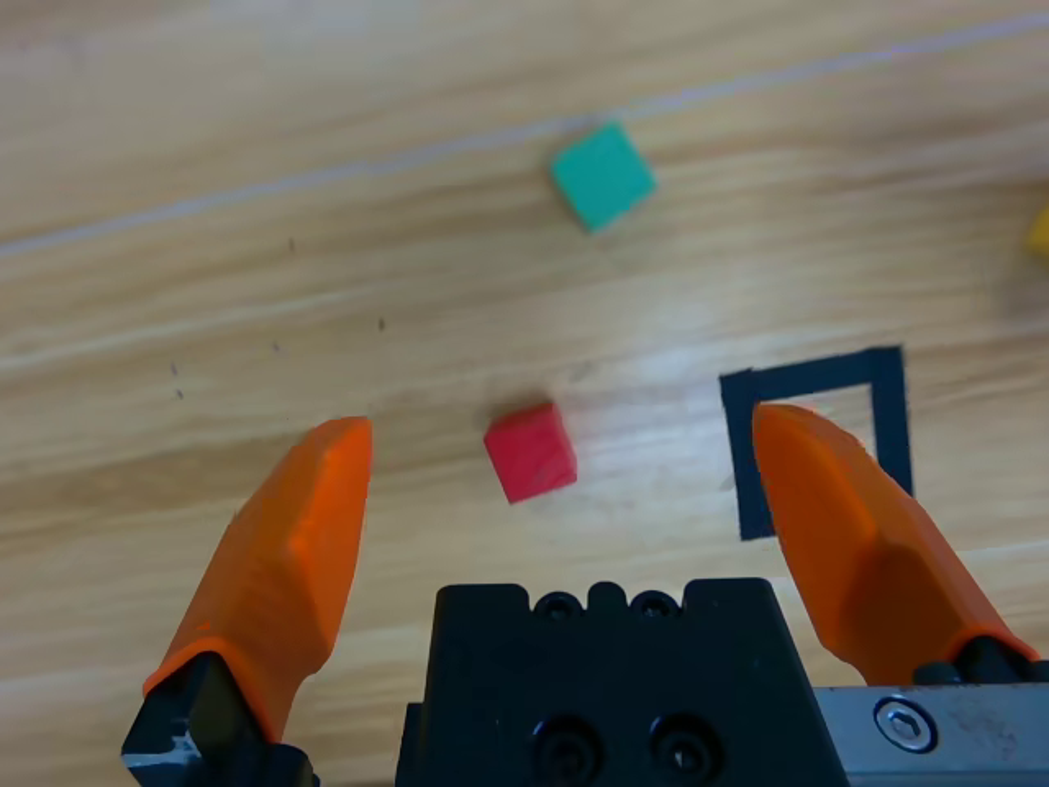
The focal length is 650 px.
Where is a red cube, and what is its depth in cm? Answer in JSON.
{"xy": [530, 446], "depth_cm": 34.8}
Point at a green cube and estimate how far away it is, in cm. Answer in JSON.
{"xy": [602, 176], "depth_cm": 32.0}
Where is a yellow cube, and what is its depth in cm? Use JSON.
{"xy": [1039, 236], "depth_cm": 34.1}
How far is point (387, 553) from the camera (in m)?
0.411
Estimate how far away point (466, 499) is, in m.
0.400
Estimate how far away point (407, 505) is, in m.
0.404
